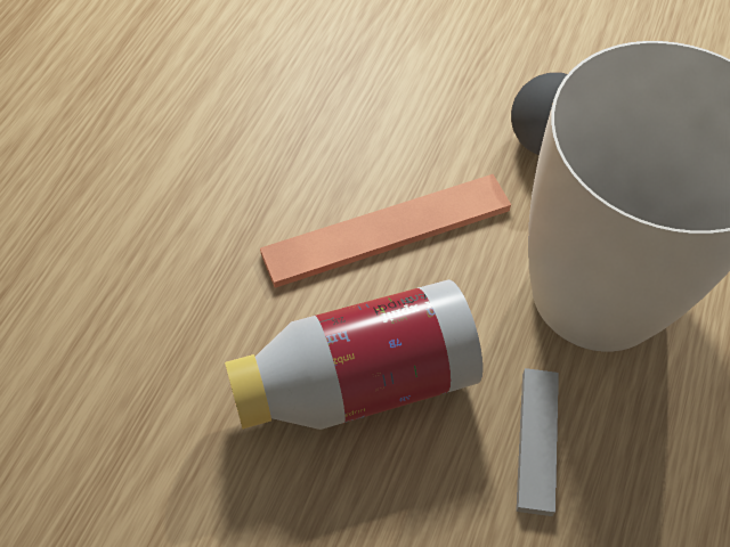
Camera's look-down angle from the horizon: 59°
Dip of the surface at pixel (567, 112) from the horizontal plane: 88°
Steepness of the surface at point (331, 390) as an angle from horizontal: 46°
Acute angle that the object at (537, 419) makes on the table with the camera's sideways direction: 82°
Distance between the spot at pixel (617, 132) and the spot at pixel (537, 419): 13.7 cm
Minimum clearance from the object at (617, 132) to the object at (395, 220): 2.8 cm
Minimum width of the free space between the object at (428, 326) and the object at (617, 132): 3.7 cm
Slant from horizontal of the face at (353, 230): 0°
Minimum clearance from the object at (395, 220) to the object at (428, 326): 4.0 cm
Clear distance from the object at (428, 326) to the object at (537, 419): 2.4 cm
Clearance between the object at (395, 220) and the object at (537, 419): 8.7 cm
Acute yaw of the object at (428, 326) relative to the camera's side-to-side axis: 18°
